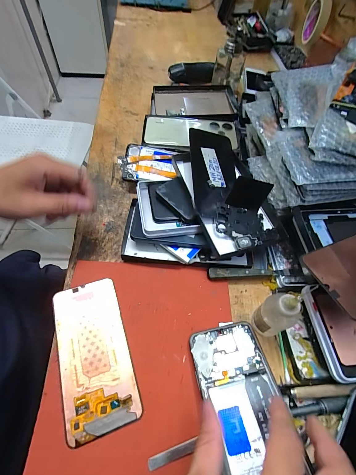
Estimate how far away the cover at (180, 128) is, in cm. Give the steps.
Opposite edges: (142, 131), (237, 138)
Physical size ~ 17.9 cm
Apparent size = sqrt((237 - 142)**2 + (138 - 131)**2) = 95 px
Focal length ~ 240 px
Distance from the camera = focal length * physical size / apparent size = 240 * 17.9 / 95 = 45.2 cm
